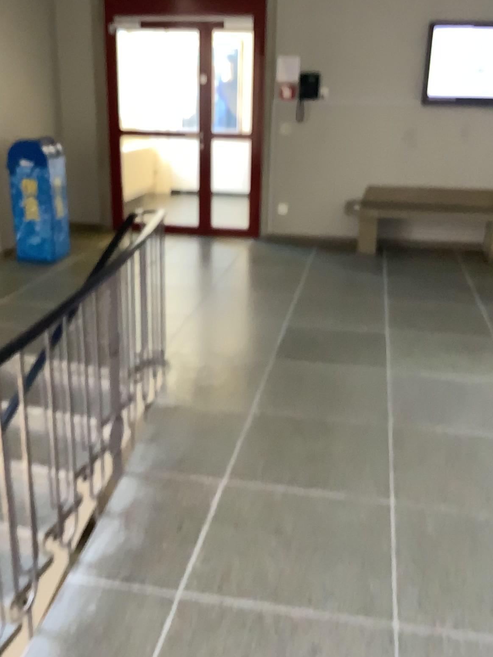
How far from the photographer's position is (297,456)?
310cm

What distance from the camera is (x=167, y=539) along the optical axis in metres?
2.53

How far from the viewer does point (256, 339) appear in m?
4.46

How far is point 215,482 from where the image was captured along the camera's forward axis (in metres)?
2.89

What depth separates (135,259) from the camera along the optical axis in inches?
141

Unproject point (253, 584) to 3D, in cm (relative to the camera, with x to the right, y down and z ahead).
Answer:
(2, 85, 231)

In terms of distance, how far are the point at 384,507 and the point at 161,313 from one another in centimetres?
168

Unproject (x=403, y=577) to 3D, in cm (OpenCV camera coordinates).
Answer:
(53, 84, 236)

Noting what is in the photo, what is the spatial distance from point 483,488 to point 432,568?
23.4 inches

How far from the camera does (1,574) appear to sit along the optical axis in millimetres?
3083

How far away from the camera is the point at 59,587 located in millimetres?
2280

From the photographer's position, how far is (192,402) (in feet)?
11.9

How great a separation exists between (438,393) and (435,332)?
0.90 meters

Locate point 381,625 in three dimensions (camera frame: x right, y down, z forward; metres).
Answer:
(0.41, 0.91, 2.15)

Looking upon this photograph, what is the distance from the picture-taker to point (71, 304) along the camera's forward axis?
2.36 m

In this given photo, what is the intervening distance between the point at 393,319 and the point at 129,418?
6.85 ft

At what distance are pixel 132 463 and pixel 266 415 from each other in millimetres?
774

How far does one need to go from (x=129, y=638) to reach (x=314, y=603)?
588 mm
